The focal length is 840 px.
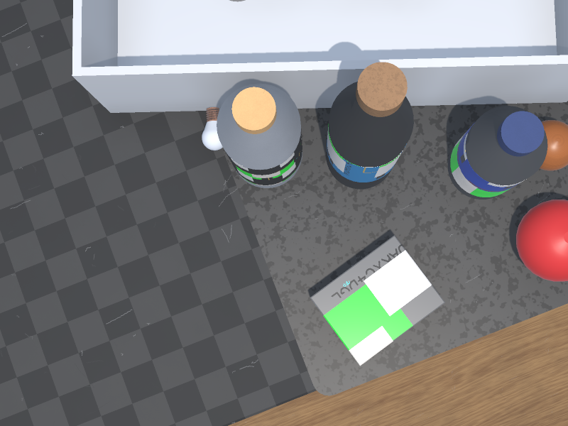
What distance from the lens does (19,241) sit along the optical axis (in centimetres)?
73.4

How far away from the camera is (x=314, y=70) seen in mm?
621

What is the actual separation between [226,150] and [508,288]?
27.6cm

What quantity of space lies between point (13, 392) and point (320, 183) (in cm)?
32.0

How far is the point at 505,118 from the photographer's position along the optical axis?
60.8cm

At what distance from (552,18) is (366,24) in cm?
16.3

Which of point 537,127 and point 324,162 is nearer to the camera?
point 537,127

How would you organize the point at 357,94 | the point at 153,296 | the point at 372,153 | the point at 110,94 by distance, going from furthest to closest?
the point at 153,296 → the point at 110,94 → the point at 372,153 → the point at 357,94

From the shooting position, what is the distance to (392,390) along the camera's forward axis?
4.457ft

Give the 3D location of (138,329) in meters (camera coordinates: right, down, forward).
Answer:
(-0.126, 0.101, 0.722)

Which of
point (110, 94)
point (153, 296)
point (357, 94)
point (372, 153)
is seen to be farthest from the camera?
point (153, 296)

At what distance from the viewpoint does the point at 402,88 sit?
0.502 metres

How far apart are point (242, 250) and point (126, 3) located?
0.804ft

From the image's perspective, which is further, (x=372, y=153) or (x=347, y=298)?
(x=347, y=298)

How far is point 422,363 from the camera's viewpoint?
1.361 m

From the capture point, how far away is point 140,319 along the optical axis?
2.372ft

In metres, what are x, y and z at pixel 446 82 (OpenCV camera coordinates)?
(0.128, -0.103, 0.658)

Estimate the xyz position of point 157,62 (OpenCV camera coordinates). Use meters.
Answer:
(-0.112, -0.134, 0.745)

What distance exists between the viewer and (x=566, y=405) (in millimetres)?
1347

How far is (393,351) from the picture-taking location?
713 millimetres

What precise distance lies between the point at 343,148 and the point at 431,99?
6.22 inches

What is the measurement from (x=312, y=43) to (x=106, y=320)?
11.87 inches

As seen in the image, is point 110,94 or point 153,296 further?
point 153,296
